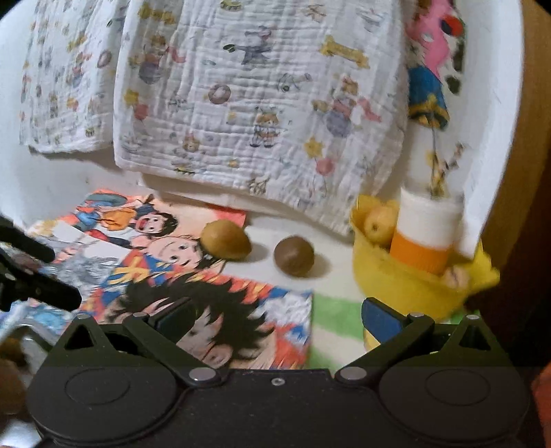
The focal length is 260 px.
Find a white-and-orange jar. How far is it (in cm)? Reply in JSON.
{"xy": [425, 231], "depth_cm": 25.0}
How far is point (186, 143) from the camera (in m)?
0.38
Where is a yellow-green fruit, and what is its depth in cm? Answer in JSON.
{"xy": [226, 240], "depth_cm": 34.2}
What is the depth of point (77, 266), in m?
0.28
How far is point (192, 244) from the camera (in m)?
0.38
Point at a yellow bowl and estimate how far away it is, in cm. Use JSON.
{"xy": [403, 283], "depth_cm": 24.4}
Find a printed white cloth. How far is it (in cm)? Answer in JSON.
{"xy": [255, 103], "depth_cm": 33.7}
